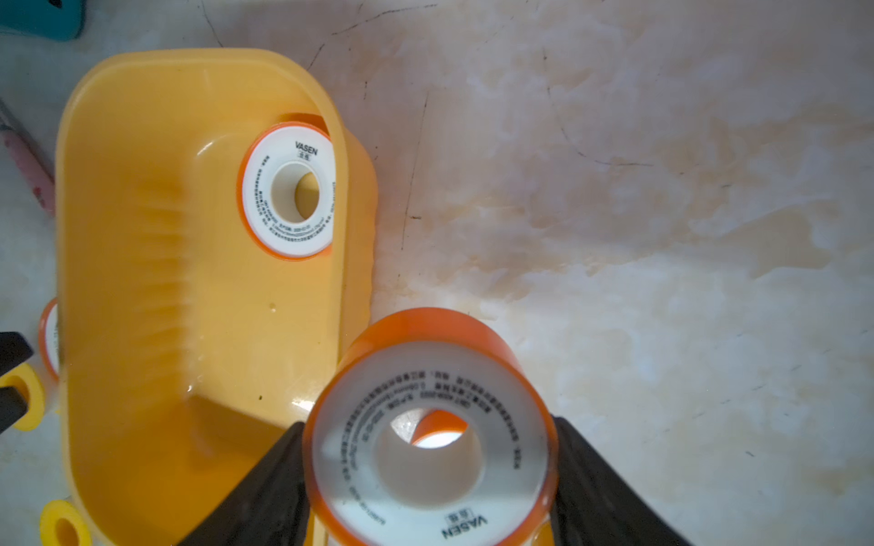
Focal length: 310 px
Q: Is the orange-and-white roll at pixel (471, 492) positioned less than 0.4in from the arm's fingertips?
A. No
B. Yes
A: A.
